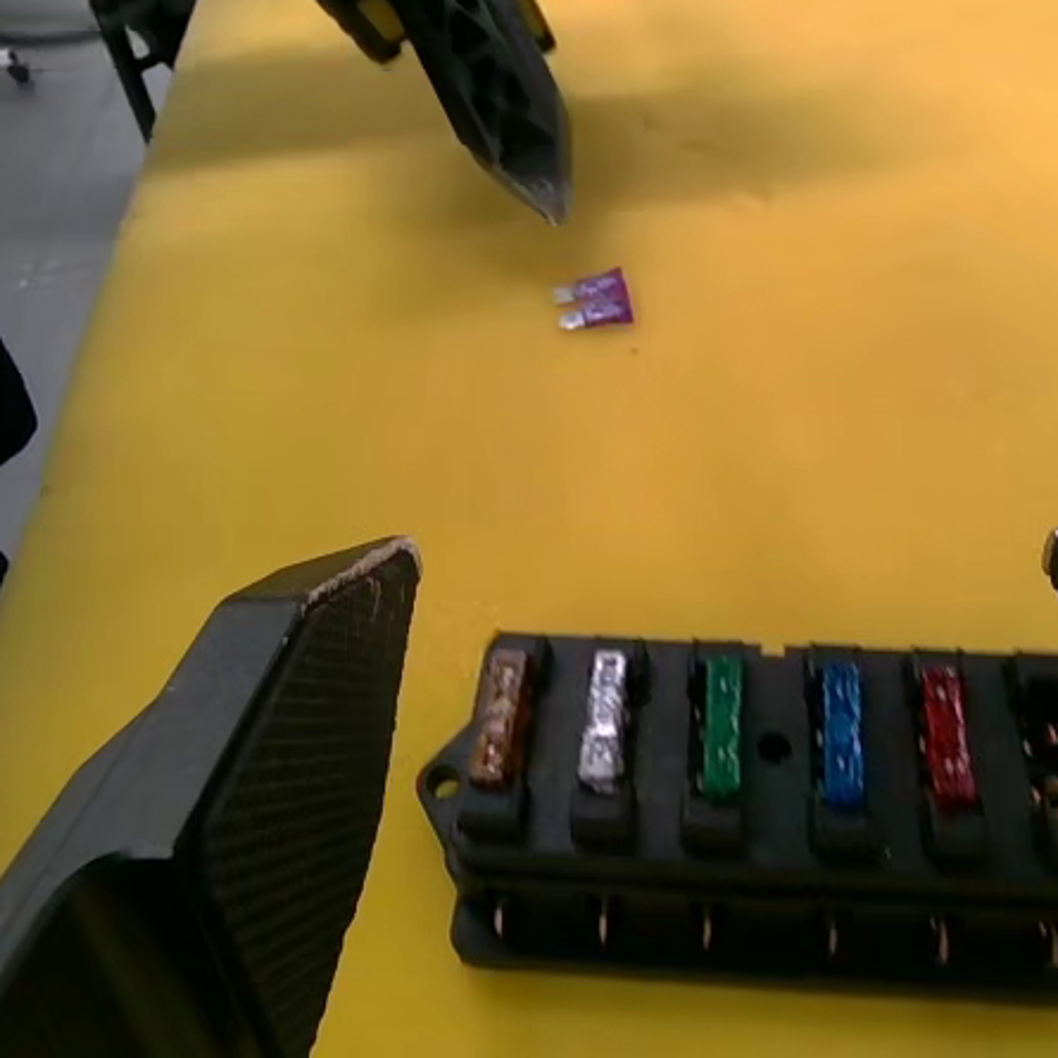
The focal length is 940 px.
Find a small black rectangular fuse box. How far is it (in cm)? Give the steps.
Location: (723, 809)
Edge pixels: (766, 979), (778, 654)
Size in the image = √((778 − 766)² + (979 − 654)²) = 325 px
True size ≈ 4.9 cm
Depth = focal length × true size ÷ size in the image = 940 × 4.9 ÷ 325 = 14.2 cm
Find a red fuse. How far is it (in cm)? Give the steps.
Location: (945, 726)
Edge pixels: (935, 667), (955, 809)
Size in the image = √((955 − 935)² + (809 − 667)²) = 143 px
True size ≈ 2.1 cm
Depth = focal length × true size ÷ size in the image = 940 × 2.1 ÷ 143 = 13.8 cm
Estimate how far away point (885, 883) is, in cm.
12.9
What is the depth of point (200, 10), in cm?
38.3
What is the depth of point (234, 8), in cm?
38.3
